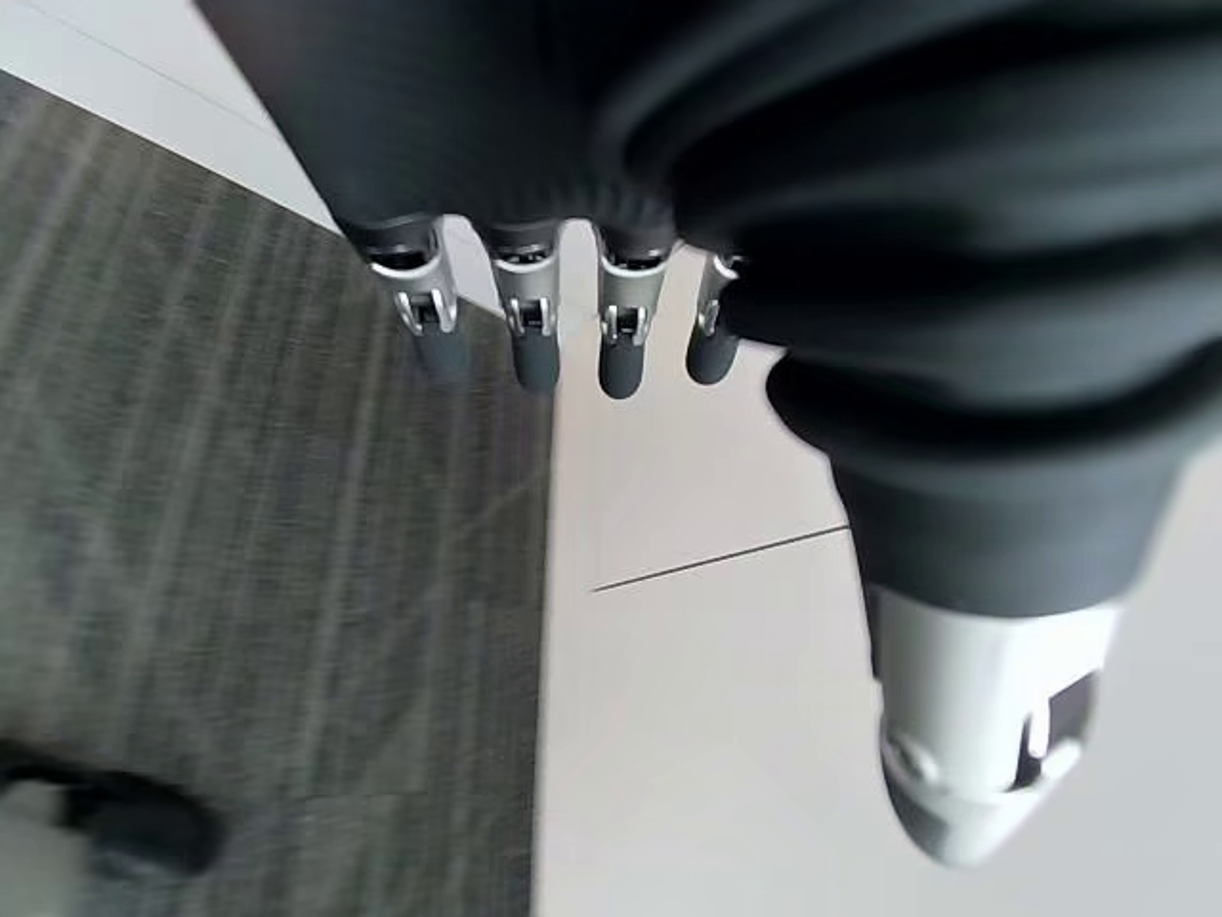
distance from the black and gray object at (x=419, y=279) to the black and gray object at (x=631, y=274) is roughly 1.8 inches
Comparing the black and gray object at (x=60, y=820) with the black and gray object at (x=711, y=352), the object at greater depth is the black and gray object at (x=60, y=820).
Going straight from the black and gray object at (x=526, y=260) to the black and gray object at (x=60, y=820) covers 21.9 inches.
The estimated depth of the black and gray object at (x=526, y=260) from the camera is 5.5 inches.
